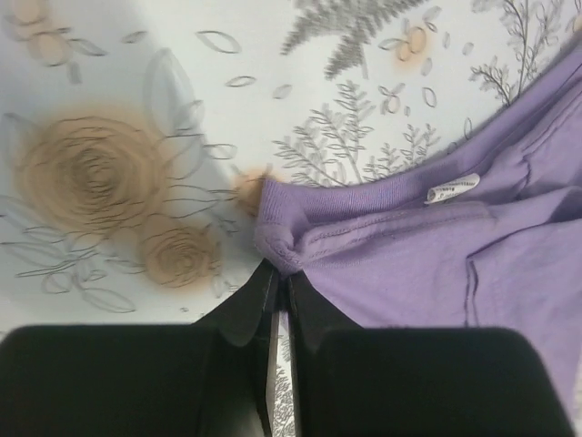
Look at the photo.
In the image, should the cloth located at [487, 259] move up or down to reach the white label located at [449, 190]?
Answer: up
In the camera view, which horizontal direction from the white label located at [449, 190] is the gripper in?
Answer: left
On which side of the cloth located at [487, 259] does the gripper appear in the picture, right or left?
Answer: left
